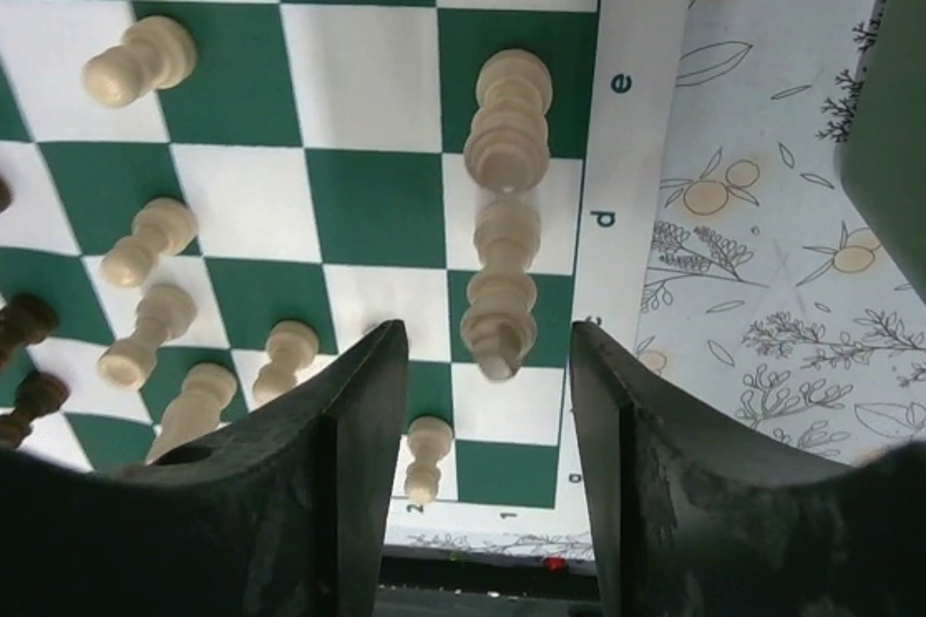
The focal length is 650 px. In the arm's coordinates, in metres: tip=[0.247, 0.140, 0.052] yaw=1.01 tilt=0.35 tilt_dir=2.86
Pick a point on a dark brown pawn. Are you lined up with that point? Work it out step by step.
Dark brown pawn: pixel (29, 319)
Going straight down, the gripper lands at: (483, 340)
Gap right in the image: about -0.151 m
Gap up in the image: about -0.029 m (measured in the arm's xy plane; from this camera angle, the point appears above the landing spot)
Image right, in the arm's axes = (cos(yaw), sin(yaw)) = (cos(1.01), sin(1.01)) = (0.532, 0.847)
Image up, in the arm's axes = (-sin(yaw), cos(yaw)) = (-0.847, 0.532)
Move = gap right * image right + gap up * image up = -0.151 * (0.532, 0.847) + (-0.029) * (-0.847, 0.532) = (-0.056, -0.143) m
New position = tip + move = (0.247, 0.140) + (-0.056, -0.143) = (0.191, -0.003) m
Distance to move = sqrt((-0.056)^2 + (-0.143)^2) = 0.154 m
Lined up (within 0.02 m)? 0.154 >= 0.02, so no
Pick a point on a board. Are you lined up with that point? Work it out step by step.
Board: pixel (309, 140)
Going straight down, the gripper lands at: (483, 340)
Gap right in the image: about -0.050 m
Gap up in the image: about 0.032 m
Image right, in the arm's axes = (cos(yaw), sin(yaw)) = (cos(1.01), sin(1.01)) = (0.532, 0.847)
Image up, in the arm's axes = (-sin(yaw), cos(yaw)) = (-0.847, 0.532)
Move = gap right * image right + gap up * image up = -0.050 * (0.532, 0.847) + 0.032 * (-0.847, 0.532) = (-0.054, -0.025) m
New position = tip + move = (0.247, 0.140) + (-0.054, -0.025) = (0.193, 0.115) m
Distance to move = sqrt((-0.054)^2 + (-0.025)^2) = 0.060 m
Lined up (within 0.02 m)? 0.060 >= 0.02, so no
